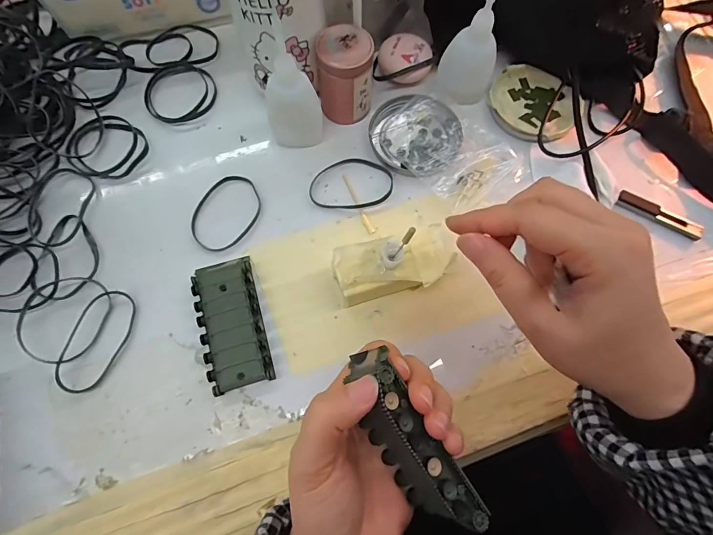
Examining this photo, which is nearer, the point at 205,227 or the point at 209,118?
the point at 205,227

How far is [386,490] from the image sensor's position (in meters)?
0.216

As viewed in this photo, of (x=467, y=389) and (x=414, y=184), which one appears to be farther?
(x=414, y=184)

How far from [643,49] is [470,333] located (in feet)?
0.918

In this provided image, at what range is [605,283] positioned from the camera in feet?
0.569

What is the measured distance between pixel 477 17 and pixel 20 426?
441mm

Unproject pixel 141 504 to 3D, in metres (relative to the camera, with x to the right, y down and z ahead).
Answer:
(-0.139, 0.153, 0.253)

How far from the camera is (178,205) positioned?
0.323m

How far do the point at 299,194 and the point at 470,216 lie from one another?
16.1 centimetres

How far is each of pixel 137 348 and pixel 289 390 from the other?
11.7cm

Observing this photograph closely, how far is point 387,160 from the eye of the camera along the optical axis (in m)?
0.338

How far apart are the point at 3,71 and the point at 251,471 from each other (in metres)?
0.375

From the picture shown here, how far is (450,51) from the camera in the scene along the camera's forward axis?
1.059ft

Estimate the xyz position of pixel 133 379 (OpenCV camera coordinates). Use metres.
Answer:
(-0.161, 0.080, 0.283)

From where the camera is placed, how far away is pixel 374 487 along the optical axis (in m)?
0.215

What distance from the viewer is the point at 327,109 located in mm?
351

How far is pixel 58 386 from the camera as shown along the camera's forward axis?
276 millimetres

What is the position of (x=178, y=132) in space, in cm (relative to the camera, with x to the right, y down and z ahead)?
(-15.8, -11.9, 34.8)

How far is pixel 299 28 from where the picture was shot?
0.295 metres

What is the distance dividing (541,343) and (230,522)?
0.222 m

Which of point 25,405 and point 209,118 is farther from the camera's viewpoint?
point 209,118
